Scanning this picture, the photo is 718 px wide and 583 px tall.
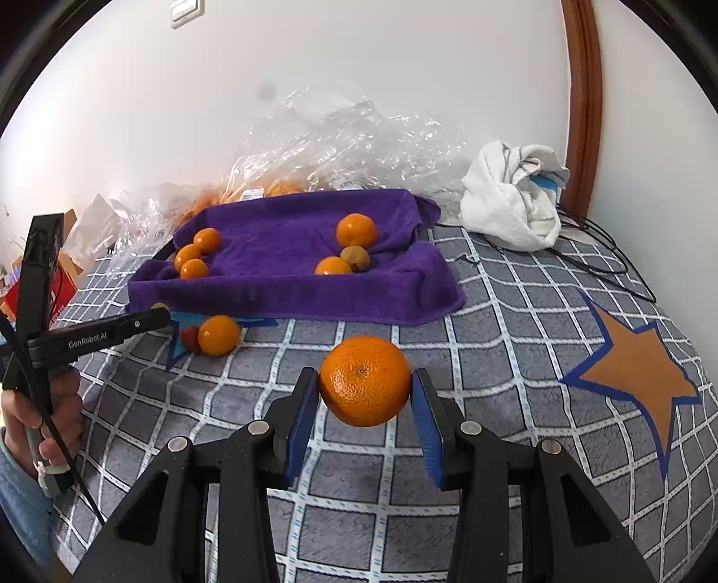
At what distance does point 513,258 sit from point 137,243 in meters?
0.58

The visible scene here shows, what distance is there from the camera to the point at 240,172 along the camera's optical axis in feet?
1.45

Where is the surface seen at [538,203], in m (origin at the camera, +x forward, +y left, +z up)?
(0.284, -0.222, 0.130)

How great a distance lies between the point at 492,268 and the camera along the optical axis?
259mm

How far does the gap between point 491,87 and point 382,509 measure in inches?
24.05

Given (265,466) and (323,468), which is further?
(323,468)

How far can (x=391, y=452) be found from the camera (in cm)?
13.9

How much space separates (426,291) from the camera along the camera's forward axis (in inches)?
8.23

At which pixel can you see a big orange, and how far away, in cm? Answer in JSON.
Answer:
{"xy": [365, 380], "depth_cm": 10.6}

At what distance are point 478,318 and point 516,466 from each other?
0.16 metres

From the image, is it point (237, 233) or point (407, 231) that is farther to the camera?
point (237, 233)

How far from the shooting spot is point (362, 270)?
10.26 inches

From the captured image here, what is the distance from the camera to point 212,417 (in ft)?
0.52

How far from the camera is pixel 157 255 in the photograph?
289 mm

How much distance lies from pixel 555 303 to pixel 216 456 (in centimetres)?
27.2

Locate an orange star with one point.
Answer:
(637, 372)

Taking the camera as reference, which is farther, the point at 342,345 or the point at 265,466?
the point at 342,345

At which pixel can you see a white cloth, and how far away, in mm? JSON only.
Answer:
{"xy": [512, 202], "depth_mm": 256}

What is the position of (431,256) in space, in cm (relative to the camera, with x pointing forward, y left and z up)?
(21.7, -5.4, 4.0)

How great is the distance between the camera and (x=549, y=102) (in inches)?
13.61
